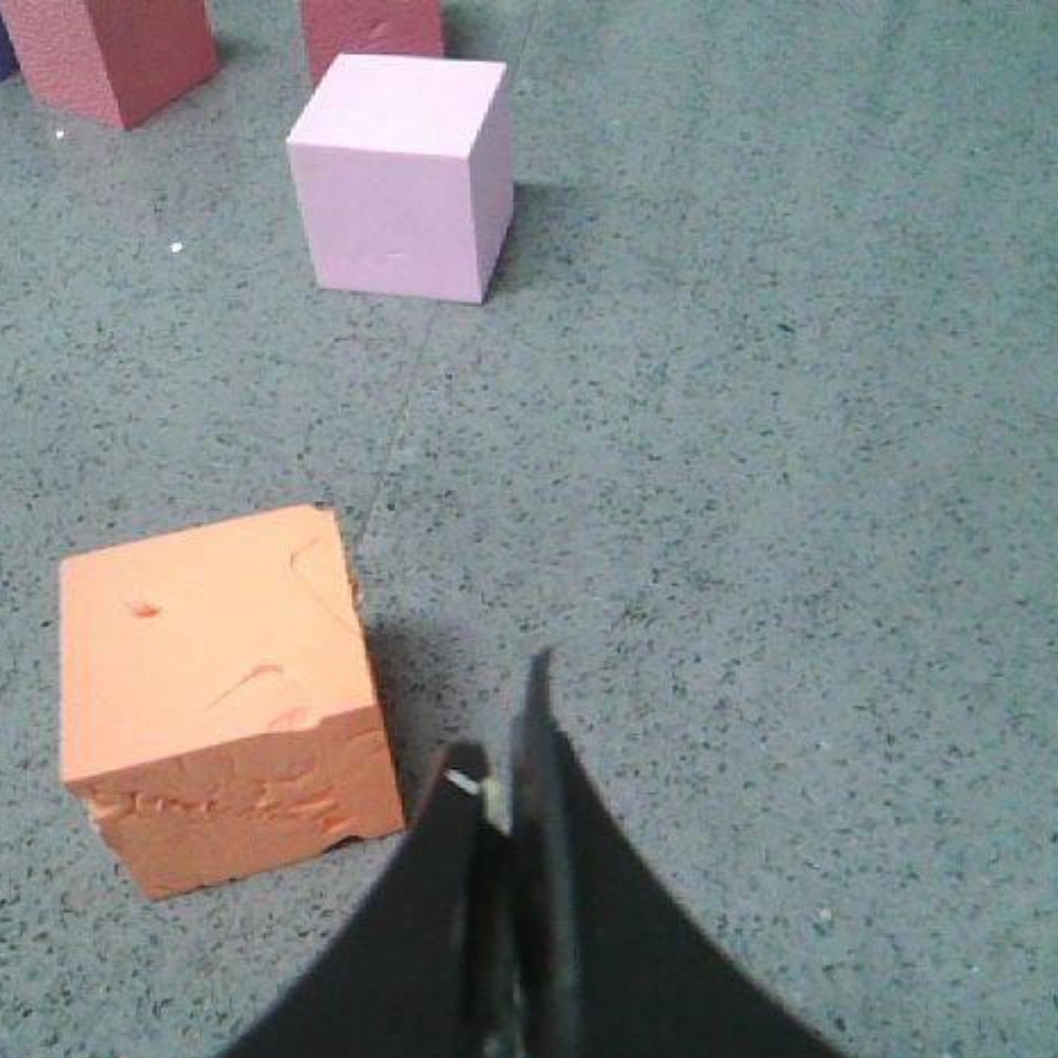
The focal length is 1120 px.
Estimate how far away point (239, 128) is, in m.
0.49
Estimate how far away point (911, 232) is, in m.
0.42
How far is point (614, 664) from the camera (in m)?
0.30
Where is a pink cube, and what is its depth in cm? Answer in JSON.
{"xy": [110, 62], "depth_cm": 47.4}
